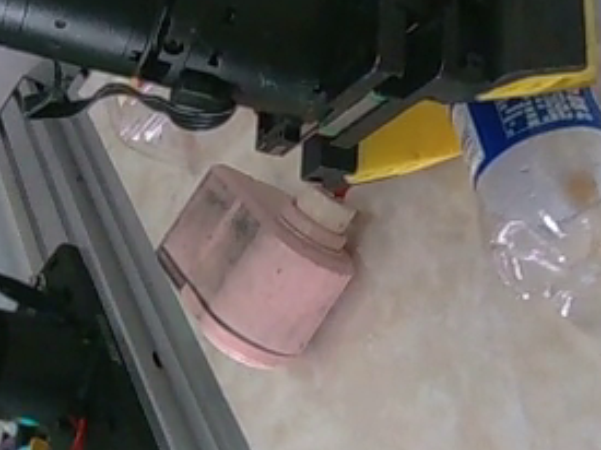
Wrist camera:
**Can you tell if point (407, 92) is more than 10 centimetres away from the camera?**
Yes

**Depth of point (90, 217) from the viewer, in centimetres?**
62.1 centimetres

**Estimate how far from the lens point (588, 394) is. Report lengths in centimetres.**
30.8 centimetres

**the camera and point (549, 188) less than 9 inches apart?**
No

